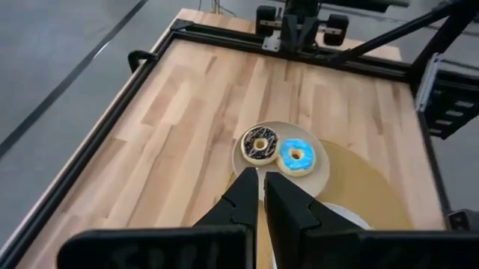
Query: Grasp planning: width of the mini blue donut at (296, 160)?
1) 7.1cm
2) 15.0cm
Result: 1
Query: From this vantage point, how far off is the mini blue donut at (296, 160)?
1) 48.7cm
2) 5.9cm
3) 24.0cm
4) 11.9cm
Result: 1
